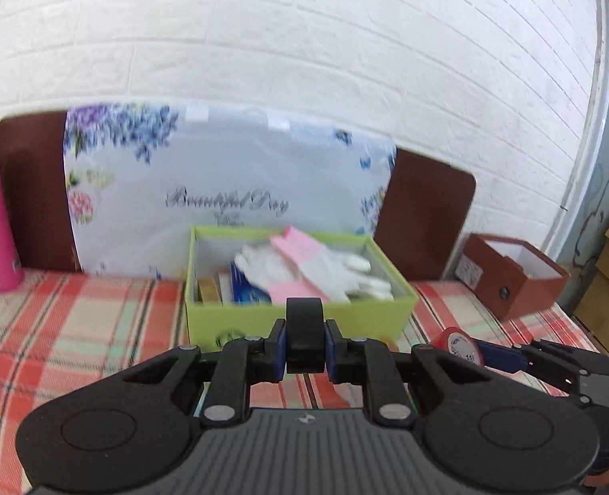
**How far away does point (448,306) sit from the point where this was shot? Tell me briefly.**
From the lens, point (448,306) is about 50.6 centimetres away.

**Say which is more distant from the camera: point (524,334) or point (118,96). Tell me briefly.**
Between point (524,334) and point (118,96), the greater distance from the camera belongs to point (524,334).

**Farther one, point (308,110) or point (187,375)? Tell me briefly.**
From the camera's viewpoint, the farther of point (308,110) and point (187,375) is point (308,110).

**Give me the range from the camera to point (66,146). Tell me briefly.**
In this image, the depth of point (66,146) is roughly 28.8 centimetres.

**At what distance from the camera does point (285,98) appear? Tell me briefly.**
The z-distance from the camera to point (285,98) is 37.3 centimetres.

